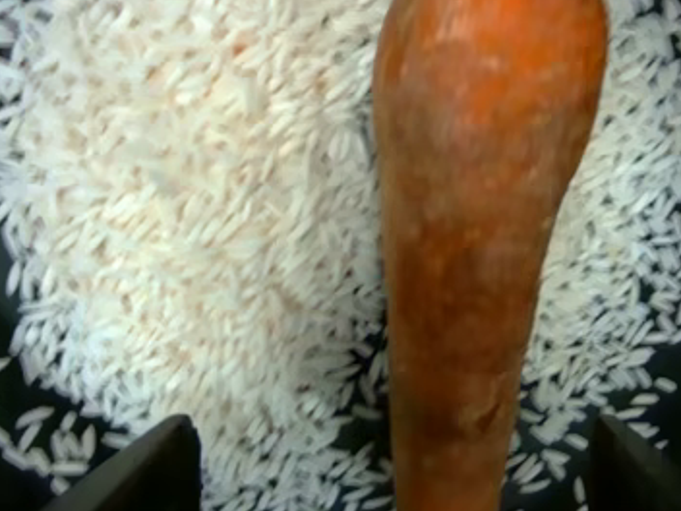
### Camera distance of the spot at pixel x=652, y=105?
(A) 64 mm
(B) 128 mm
(B) 128 mm

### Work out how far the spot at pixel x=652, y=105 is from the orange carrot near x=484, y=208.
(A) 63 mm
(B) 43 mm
(A) 63 mm

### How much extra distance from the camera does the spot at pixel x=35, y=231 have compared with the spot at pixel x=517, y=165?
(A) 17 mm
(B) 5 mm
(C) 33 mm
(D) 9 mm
(C) 33 mm

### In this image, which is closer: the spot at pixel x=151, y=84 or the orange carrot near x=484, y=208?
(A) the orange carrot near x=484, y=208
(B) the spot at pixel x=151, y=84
(A) the orange carrot near x=484, y=208

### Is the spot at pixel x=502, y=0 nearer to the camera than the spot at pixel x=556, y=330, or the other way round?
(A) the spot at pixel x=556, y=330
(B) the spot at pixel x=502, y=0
(B) the spot at pixel x=502, y=0

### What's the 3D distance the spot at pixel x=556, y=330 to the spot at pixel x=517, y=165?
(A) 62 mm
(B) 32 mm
(A) 62 mm

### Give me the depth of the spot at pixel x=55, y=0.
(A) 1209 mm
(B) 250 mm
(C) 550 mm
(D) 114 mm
(D) 114 mm

